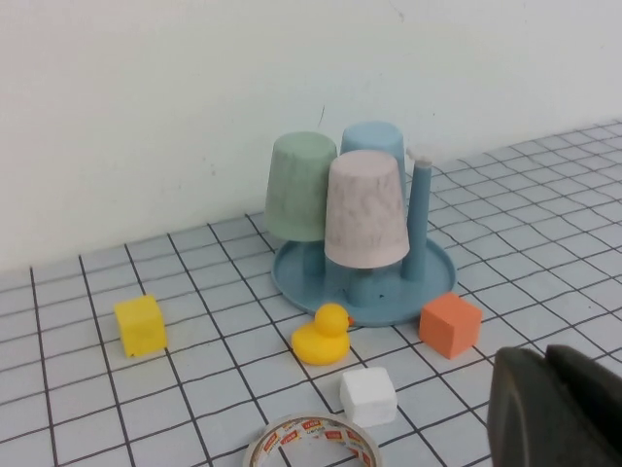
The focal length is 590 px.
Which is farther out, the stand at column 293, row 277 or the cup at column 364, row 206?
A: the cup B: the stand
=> B
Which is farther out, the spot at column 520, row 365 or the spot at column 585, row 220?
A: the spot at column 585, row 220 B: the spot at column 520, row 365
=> A
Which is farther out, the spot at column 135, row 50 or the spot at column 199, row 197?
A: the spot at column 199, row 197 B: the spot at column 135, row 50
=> A
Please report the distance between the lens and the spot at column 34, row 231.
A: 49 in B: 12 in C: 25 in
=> C
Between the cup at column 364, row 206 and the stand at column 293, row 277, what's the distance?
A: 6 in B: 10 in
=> A
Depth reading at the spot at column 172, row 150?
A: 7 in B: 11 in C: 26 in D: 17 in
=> C
